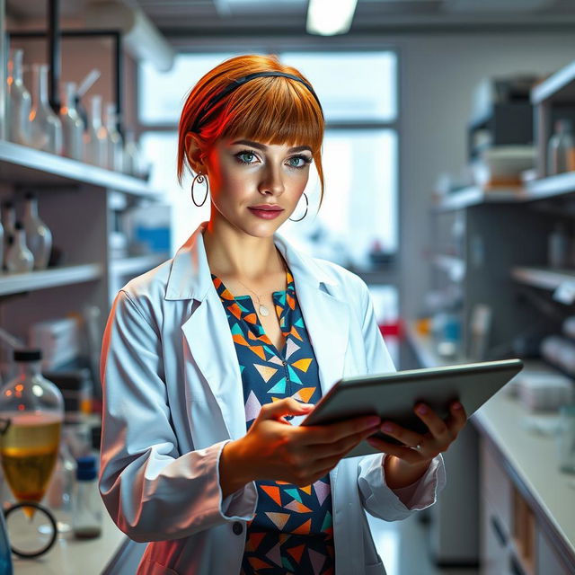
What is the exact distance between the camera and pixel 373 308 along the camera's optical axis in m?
1.46

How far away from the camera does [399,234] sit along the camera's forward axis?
5934mm

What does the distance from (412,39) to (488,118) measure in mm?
1314

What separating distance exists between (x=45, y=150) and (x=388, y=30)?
3865mm

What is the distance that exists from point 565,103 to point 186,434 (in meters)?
2.81

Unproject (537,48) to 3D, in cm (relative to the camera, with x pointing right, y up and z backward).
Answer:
(186, 177, -564)

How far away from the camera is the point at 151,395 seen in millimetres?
1136

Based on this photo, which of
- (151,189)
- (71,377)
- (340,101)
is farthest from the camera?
(340,101)

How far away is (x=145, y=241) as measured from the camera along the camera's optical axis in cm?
468

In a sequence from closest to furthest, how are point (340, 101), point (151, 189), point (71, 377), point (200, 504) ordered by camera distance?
point (200, 504) < point (71, 377) < point (151, 189) < point (340, 101)

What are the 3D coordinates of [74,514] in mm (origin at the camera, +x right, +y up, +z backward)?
(-514, -547, -1827)

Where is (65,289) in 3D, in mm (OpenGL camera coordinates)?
(-965, -10, -3289)

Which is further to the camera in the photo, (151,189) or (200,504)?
(151,189)

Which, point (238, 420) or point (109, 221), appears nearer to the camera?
point (238, 420)

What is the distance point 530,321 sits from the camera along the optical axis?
3.98m

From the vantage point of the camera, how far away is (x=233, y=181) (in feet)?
3.91

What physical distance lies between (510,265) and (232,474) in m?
3.21

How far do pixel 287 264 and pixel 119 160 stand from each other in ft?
7.76

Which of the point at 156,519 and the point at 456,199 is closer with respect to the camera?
the point at 156,519

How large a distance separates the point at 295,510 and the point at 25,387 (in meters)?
1.10

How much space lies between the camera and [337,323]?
1314 mm

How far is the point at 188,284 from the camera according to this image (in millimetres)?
1237

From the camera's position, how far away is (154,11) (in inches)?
211
